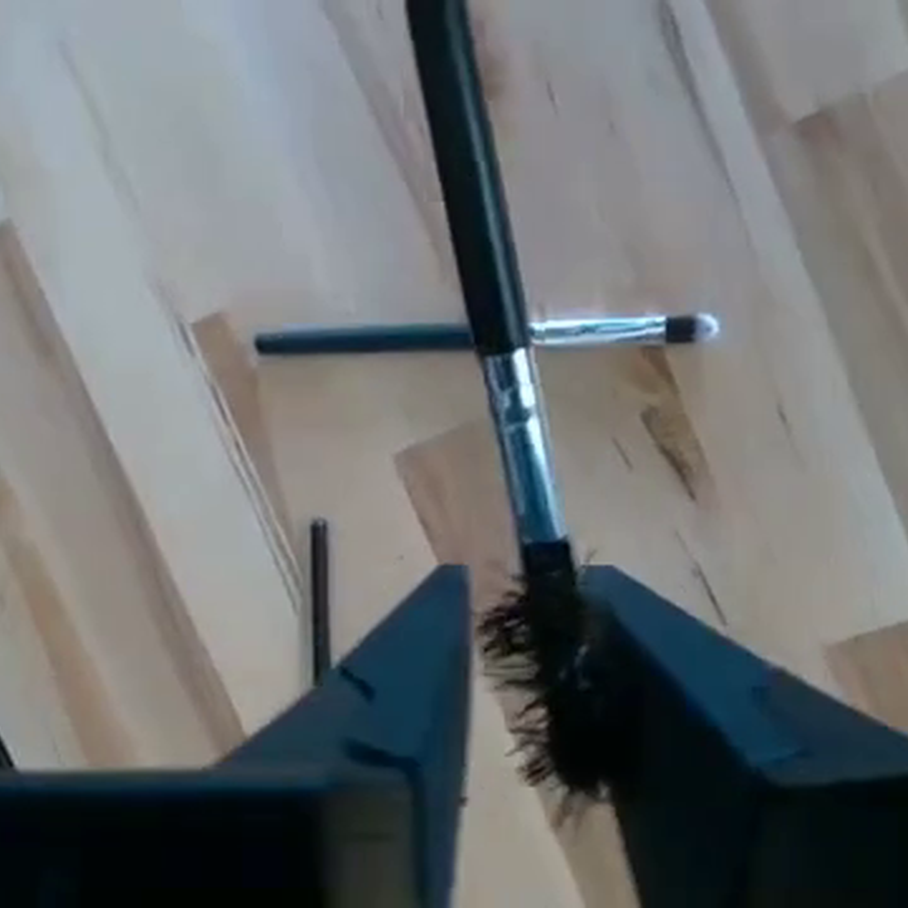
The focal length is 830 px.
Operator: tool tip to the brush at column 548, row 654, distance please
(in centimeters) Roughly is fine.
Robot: 2 centimeters in a straight line.
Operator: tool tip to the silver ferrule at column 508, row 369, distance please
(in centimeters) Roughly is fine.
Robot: 4 centimeters in a straight line.
